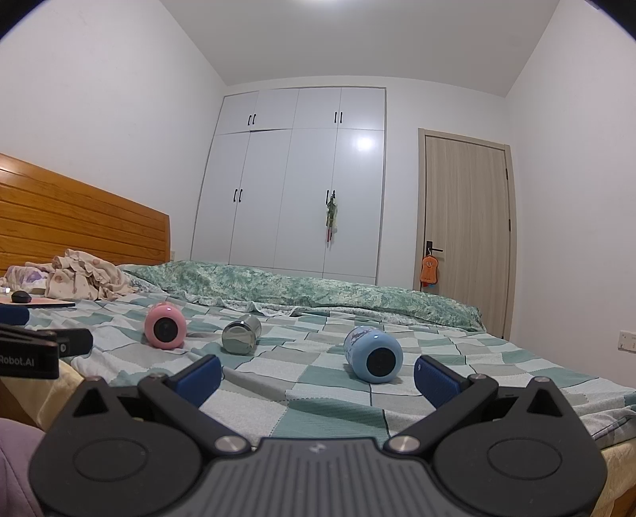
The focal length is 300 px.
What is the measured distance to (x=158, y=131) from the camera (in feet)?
6.110

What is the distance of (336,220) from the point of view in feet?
7.871

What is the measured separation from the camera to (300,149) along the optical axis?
2474 millimetres

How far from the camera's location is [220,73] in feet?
7.950

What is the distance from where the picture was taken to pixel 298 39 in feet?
6.497

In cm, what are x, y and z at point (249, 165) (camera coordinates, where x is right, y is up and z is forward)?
(-66.5, 113.7, 255.2)

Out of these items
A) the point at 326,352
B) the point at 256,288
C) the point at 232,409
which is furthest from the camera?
the point at 256,288

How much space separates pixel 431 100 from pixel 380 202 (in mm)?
1242

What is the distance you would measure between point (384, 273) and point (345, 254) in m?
0.352

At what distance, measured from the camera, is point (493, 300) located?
216.7 cm

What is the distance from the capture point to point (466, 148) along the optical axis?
7.341ft

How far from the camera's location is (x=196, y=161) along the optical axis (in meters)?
2.478

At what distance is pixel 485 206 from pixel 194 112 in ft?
9.135

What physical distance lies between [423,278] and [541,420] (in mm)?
2297

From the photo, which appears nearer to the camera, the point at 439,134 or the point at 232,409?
the point at 232,409

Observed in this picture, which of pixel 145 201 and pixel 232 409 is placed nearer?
pixel 232 409

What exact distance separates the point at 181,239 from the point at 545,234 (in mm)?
3025

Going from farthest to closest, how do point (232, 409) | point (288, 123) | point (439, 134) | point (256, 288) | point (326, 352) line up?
point (288, 123), point (439, 134), point (256, 288), point (326, 352), point (232, 409)

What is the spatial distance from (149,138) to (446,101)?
267.3cm

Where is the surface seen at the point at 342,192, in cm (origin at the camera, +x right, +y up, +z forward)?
(18.5, 79.3, 239.8)

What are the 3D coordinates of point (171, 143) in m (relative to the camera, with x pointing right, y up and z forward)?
(-1.262, 1.210, 2.055)

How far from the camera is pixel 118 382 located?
25.8 centimetres
